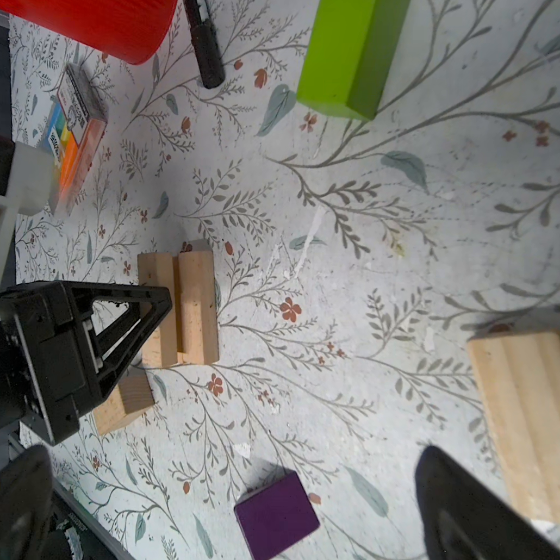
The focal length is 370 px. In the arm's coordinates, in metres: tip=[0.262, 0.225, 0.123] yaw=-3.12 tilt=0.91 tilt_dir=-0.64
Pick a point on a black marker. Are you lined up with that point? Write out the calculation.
Black marker: pixel (204, 41)
Going straight down, the gripper lands at: (401, 376)
Offset right in the image ≈ -0.119 m
Offset up in the image ≈ 0.196 m
Image right, in the arm's axes = (cos(yaw), sin(yaw)) = (cos(-3.12), sin(-3.12)) = (-1.000, -0.022)
Image up, in the arm's axes = (-sin(yaw), cos(yaw)) = (0.022, -1.000)
Move = offset right × image right + offset up × image up = -0.119 × (-1.000, -0.022) + 0.196 × (0.022, -1.000) = (0.123, -0.193) m
Goal = tip + move = (0.262, 0.225) + (0.123, -0.193) = (0.385, 0.032) m
Distance to move = √(0.123² + (-0.193)²) = 0.229 m
Lined up (within 0.02 m)? 0.229 ≥ 0.02, so no
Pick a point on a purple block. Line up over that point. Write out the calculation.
Purple block: pixel (277, 517)
Going straight down, the gripper lands at: (401, 376)
Offset right in the image ≈ -0.067 m
Offset up in the image ≈ -0.085 m
Image right, in the arm's axes = (cos(yaw), sin(yaw)) = (cos(-3.12), sin(-3.12)) = (-1.000, -0.022)
Image up, in the arm's axes = (-sin(yaw), cos(yaw)) = (0.022, -1.000)
Move = offset right × image right + offset up × image up = -0.067 × (-1.000, -0.022) + (-0.085) × (0.022, -1.000) = (0.065, 0.086) m
Goal = tip + move = (0.262, 0.225) + (0.065, 0.086) = (0.327, 0.311) m
Distance to move = √(0.065² + 0.086²) = 0.108 m
Lined up already (within 0.02 m)? 0.108 ≥ 0.02, so no
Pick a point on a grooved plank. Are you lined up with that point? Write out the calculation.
Grooved plank: pixel (153, 263)
Going straight down, the gripper lands at: (401, 376)
Offset right in the image ≈ -0.162 m
Offset up in the image ≈ 0.054 m
Image right, in the arm's axes = (cos(yaw), sin(yaw)) = (cos(-3.12), sin(-3.12)) = (-1.000, -0.022)
Image up, in the arm's axes = (-sin(yaw), cos(yaw)) = (0.022, -1.000)
Move = offset right × image right + offset up × image up = -0.162 × (-1.000, -0.022) + 0.054 × (0.022, -1.000) = (0.163, -0.050) m
Goal = tip + move = (0.262, 0.225) + (0.163, -0.050) = (0.425, 0.175) m
Distance to move = √(0.163² + (-0.050)²) = 0.170 m
Lined up (within 0.02 m)? 0.170 ≥ 0.02, so no
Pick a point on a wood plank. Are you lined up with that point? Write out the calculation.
Wood plank: pixel (559, 490)
Going straight down, the gripper lands at: (401, 376)
Offset right in the image ≈ 0.057 m
Offset up in the image ≈ -0.023 m
Image right, in the arm's axes = (cos(yaw), sin(yaw)) = (cos(-3.12), sin(-3.12)) = (-1.000, -0.022)
Image up, in the arm's axes = (-sin(yaw), cos(yaw)) = (0.022, -1.000)
Move = offset right × image right + offset up × image up = 0.057 × (-1.000, -0.022) + (-0.023) × (0.022, -1.000) = (-0.058, 0.022) m
Goal = tip + move = (0.262, 0.225) + (-0.058, 0.022) = (0.204, 0.247) m
Distance to move = √((-0.058)² + 0.022²) = 0.062 m
Lined up (within 0.02 m)? 0.062 ≥ 0.02, so no
